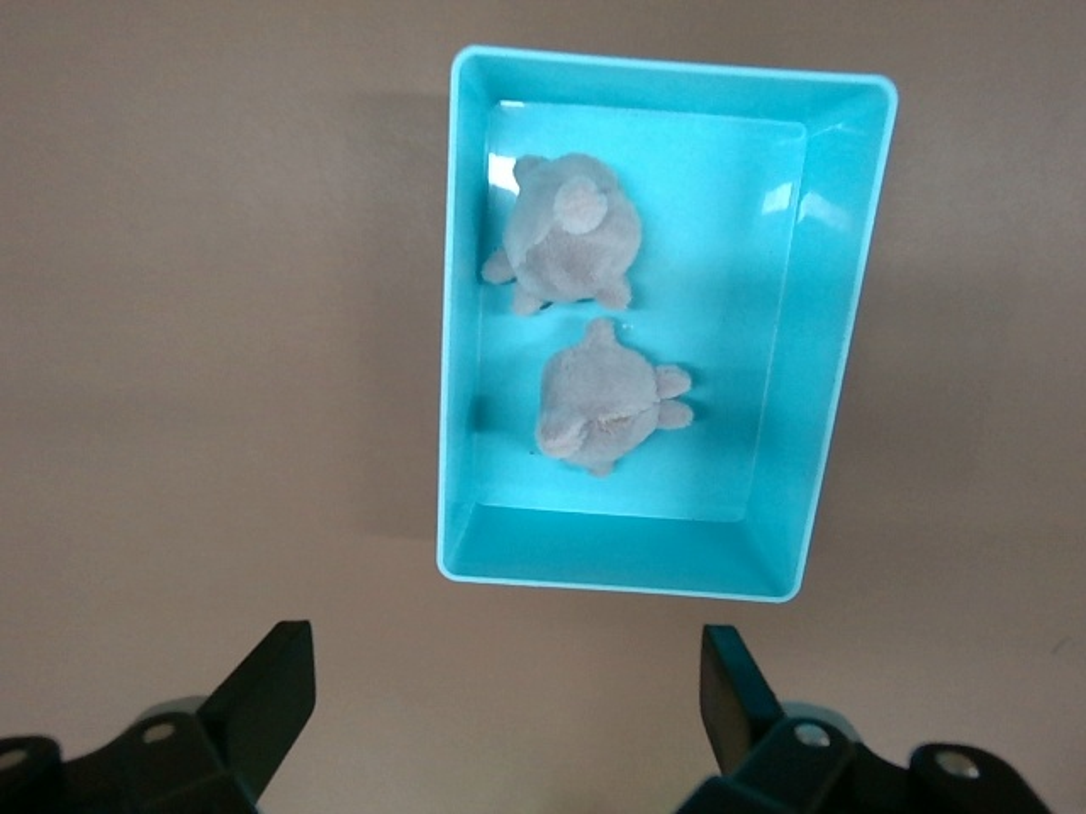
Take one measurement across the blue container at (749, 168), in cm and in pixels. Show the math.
Physical span ≈ 24.5 cm
Opposite edges: (445, 311), (849, 341)
Span in pixels = √((849 - 445)² + (341 - 311)²) = 405 px
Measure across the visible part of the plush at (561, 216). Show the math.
Physical span ≈ 8.8 cm
Opposite edges: (561, 158), (561, 301)
Span in pixels = 301 - 158 = 143 px
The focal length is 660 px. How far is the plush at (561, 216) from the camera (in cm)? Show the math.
Distance from the camera = focal length × physical span / span in pixels = 660 × 8.8 / 143 = 40.6 cm
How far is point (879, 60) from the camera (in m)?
0.437
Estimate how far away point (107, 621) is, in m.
0.563
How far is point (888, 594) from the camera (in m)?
0.551
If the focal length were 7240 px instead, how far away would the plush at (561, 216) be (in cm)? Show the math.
Distance from the camera = focal length × physical span / span in pixels = 7240 × 8.8 / 143 = 445.5 cm
